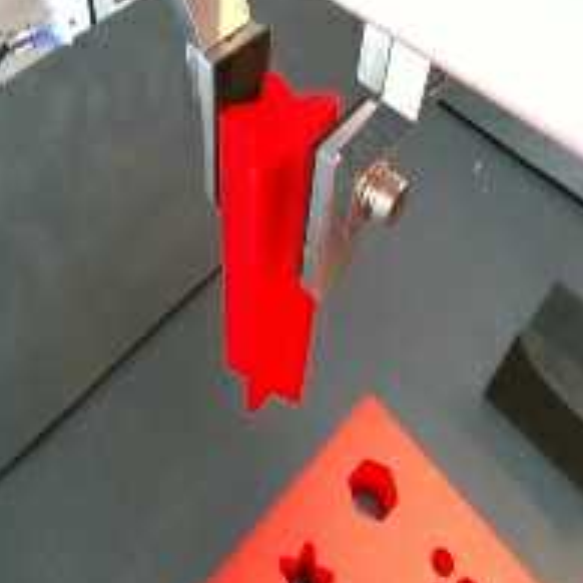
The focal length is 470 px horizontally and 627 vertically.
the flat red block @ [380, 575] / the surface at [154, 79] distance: 37.2 cm
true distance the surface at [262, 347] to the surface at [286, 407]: 26.3 cm
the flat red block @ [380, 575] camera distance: 31.7 cm
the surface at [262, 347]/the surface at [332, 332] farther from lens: the surface at [332, 332]
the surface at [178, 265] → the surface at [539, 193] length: 40.8 cm
